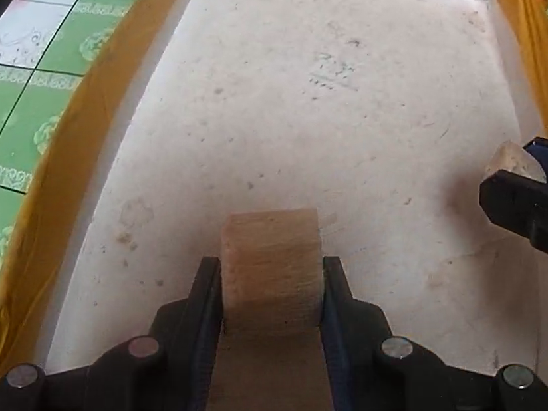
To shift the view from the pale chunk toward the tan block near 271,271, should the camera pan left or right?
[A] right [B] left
B
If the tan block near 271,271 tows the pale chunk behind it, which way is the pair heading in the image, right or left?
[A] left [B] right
A
